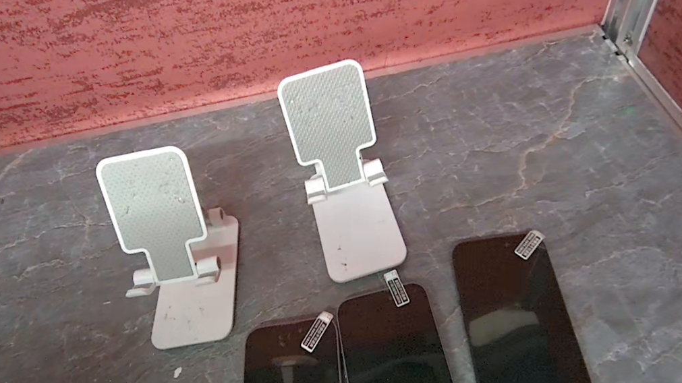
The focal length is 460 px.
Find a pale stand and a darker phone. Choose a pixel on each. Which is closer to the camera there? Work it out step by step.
Pale stand: at (188, 239), depth ~ 33.9 cm
Darker phone: at (530, 368), depth ~ 30.8 cm
Comparison: 30.8 < 33.9
Answer: darker phone
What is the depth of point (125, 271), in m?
0.412
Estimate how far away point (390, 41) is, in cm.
52.7
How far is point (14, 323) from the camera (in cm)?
39.5
